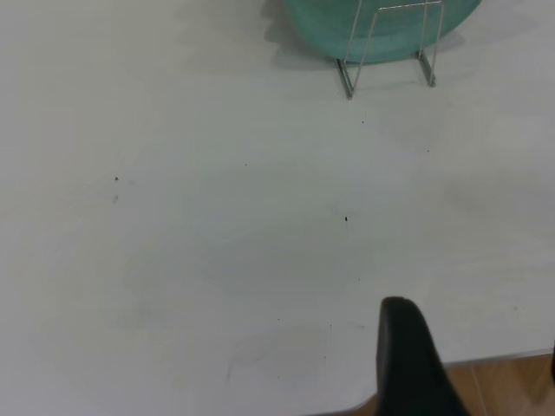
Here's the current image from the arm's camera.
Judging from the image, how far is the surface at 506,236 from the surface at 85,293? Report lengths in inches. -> 14.2
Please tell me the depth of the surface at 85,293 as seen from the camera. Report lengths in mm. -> 451
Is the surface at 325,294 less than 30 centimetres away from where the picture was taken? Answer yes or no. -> No
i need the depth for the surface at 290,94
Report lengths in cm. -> 54.0
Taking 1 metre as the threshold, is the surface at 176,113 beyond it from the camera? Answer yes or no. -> No
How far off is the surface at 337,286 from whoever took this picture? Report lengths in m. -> 0.445
